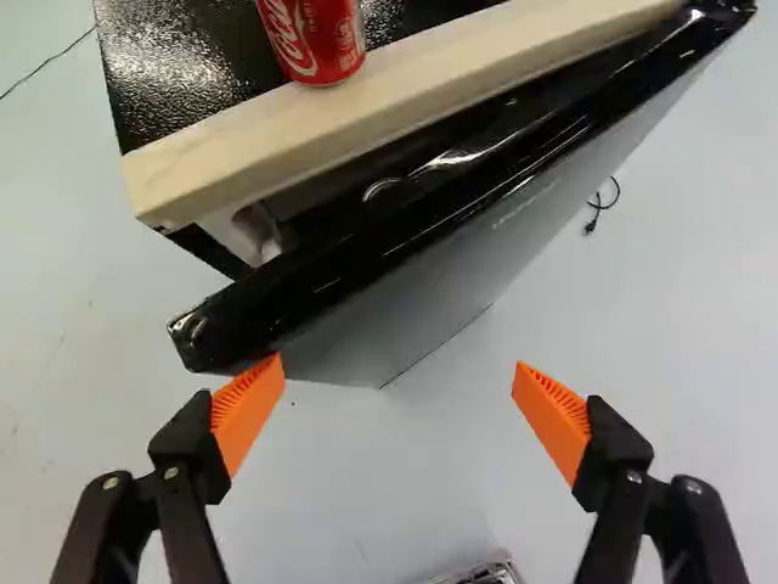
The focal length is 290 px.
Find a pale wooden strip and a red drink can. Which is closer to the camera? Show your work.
Pale wooden strip: at (402, 97), depth ≈ 18.4 cm
Red drink can: at (314, 37), depth ≈ 16.0 cm
Compare the depths: 16.0 < 18.4
Closer: red drink can
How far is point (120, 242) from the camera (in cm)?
106.5
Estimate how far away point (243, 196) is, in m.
0.193
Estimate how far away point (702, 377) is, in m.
0.888
